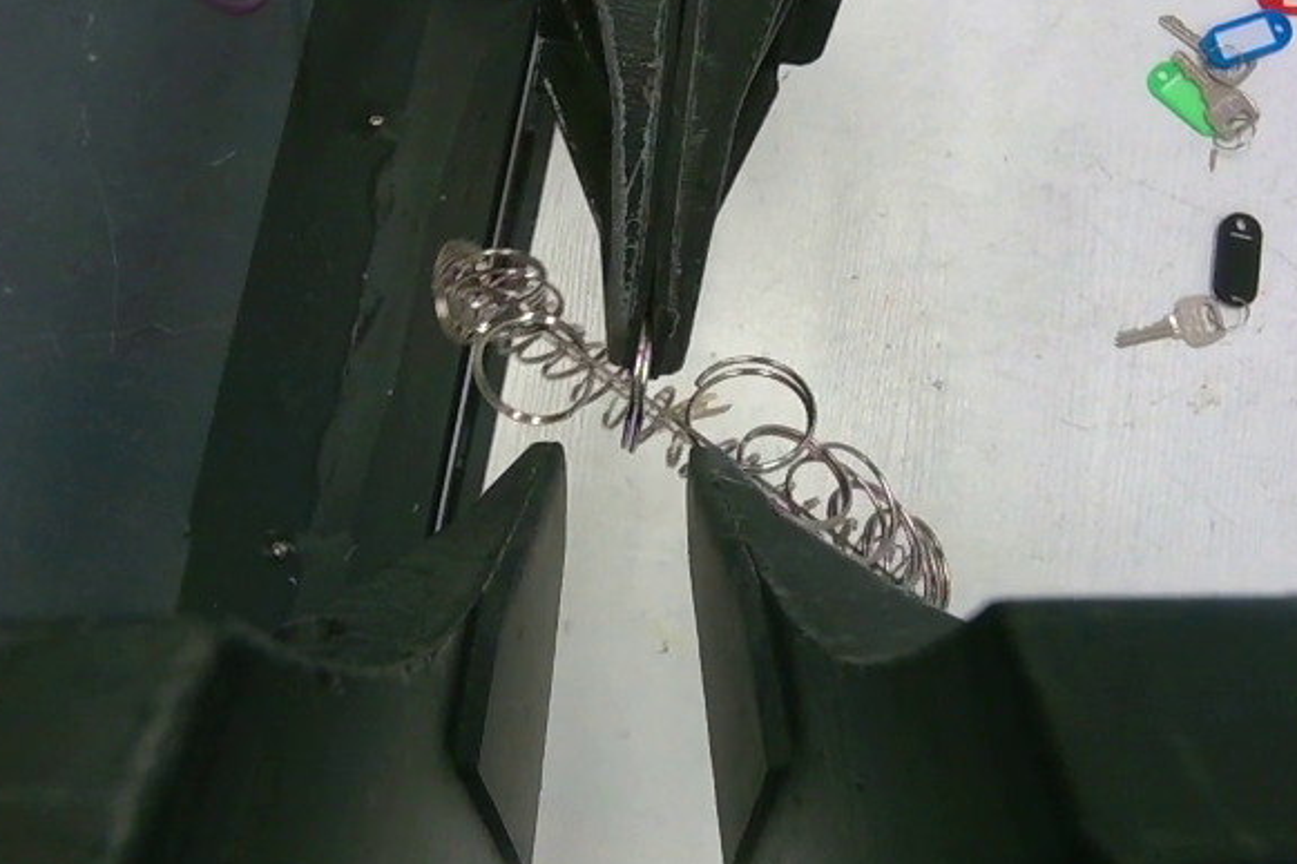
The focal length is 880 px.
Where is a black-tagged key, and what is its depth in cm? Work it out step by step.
Location: (1237, 235)
Edges: (1233, 305), (1240, 213)
Size in the image = √((1240 − 1233)² + (305 − 213)²) = 92 px
Physical size ≈ 4.8 cm
Depth = focal length × physical size ÷ size in the image = 880 × 4.8 ÷ 92 = 45.9 cm
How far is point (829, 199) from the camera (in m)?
0.467
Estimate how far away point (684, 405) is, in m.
0.432
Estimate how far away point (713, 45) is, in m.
0.130
